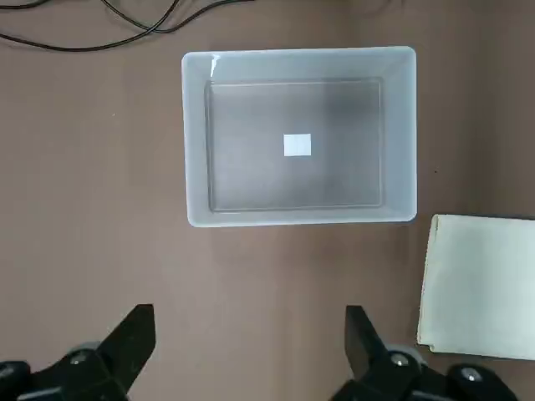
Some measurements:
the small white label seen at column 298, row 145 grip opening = 45mm
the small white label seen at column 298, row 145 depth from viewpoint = 551mm
